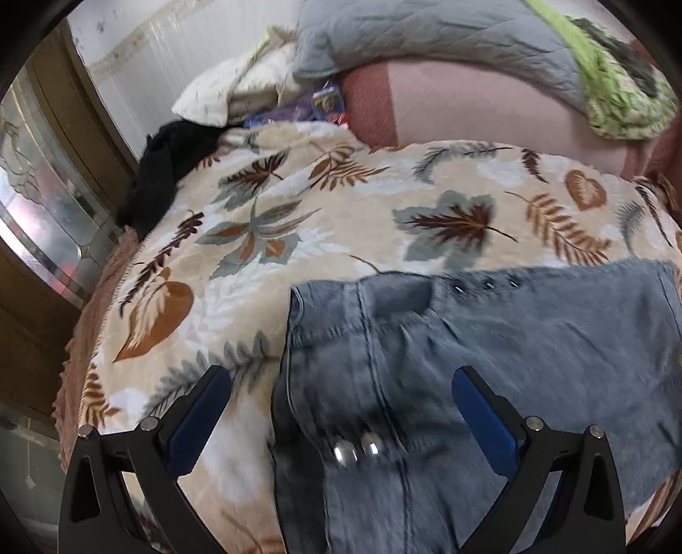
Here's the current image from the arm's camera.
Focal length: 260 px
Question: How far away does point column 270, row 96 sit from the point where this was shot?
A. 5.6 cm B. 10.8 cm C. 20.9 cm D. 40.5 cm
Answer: D

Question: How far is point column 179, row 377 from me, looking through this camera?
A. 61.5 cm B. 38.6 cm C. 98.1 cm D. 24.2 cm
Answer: D

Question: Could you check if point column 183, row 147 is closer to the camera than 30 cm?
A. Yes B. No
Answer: B

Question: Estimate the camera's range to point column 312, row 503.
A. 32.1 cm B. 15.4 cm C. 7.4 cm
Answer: B

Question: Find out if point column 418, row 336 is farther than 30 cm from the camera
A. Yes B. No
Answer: B

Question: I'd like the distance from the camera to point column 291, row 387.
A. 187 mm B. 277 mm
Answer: A

